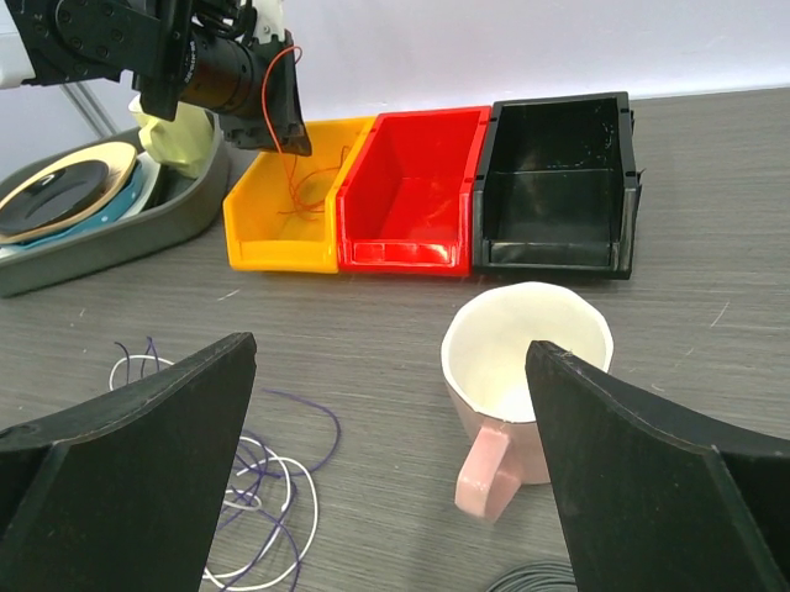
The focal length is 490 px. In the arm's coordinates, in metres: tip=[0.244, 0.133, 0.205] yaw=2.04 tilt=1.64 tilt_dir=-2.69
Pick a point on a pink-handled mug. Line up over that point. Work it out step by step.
Pink-handled mug: pixel (491, 332)
Going straight down, the gripper lands at: (476, 547)
Error right in the picture ≈ 0.031 m
Error up in the picture ≈ 0.083 m
Picture right, in the arm's axes = (cos(yaw), sin(yaw)) = (cos(2.04), sin(2.04)) = (-0.452, 0.892)
Picture up, in the arm's axes = (-sin(yaw), cos(yaw)) = (-0.892, -0.452)
Move = error right × picture right + error up × picture up = 0.031 × (-0.452, 0.892) + 0.083 × (-0.892, -0.452) = (-0.088, -0.010) m
Goal = tip + move = (0.244, 0.133) + (-0.088, -0.010) = (0.156, 0.123) m
Distance to move = √((-0.088)² + (-0.010)²) = 0.089 m
Lined up already (within 0.02 m)? 0.089 ≥ 0.02, so no
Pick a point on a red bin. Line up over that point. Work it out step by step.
Red bin: pixel (404, 196)
Going straight down, the gripper lands at: (476, 547)
Error right in the picture ≈ -0.038 m
Error up in the picture ≈ 0.354 m
Picture right, in the arm's axes = (cos(yaw), sin(yaw)) = (cos(2.04), sin(2.04)) = (-0.452, 0.892)
Picture up, in the arm's axes = (-sin(yaw), cos(yaw)) = (-0.892, -0.452)
Move = error right × picture right + error up × picture up = -0.038 × (-0.452, 0.892) + 0.354 × (-0.892, -0.452) = (-0.299, -0.194) m
Goal = tip + move = (0.244, 0.133) + (-0.299, -0.194) = (-0.055, -0.061) m
Distance to move = √((-0.299)² + (-0.194)²) = 0.356 m
Lined up already (within 0.02 m)? 0.356 ≥ 0.02, so no
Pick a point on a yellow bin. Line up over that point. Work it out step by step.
Yellow bin: pixel (256, 204)
Going straight down, the gripper lands at: (476, 547)
Error right in the picture ≈ -0.183 m
Error up in the picture ≈ 0.323 m
Picture right, in the arm's axes = (cos(yaw), sin(yaw)) = (cos(2.04), sin(2.04)) = (-0.452, 0.892)
Picture up, in the arm's axes = (-sin(yaw), cos(yaw)) = (-0.892, -0.452)
Move = error right × picture right + error up × picture up = -0.183 × (-0.452, 0.892) + 0.323 × (-0.892, -0.452) = (-0.205, -0.309) m
Goal = tip + move = (0.244, 0.133) + (-0.205, -0.309) = (0.039, -0.176) m
Distance to move = √((-0.205)² + (-0.309)²) = 0.371 m
Lined up already (within 0.02 m)? 0.371 ≥ 0.02, so no
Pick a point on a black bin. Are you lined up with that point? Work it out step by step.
Black bin: pixel (558, 188)
Going straight down, the gripper lands at: (476, 547)
Error right in the picture ≈ 0.119 m
Error up in the picture ≈ 0.320 m
Picture right, in the arm's axes = (cos(yaw), sin(yaw)) = (cos(2.04), sin(2.04)) = (-0.452, 0.892)
Picture up, in the arm's axes = (-sin(yaw), cos(yaw)) = (-0.892, -0.452)
Move = error right × picture right + error up × picture up = 0.119 × (-0.452, 0.892) + 0.320 × (-0.892, -0.452) = (-0.339, -0.038) m
Goal = tip + move = (0.244, 0.133) + (-0.339, -0.038) = (-0.095, 0.095) m
Distance to move = √((-0.339)² + (-0.038)²) = 0.341 m
Lined up (within 0.02 m)? 0.341 ≥ 0.02, so no
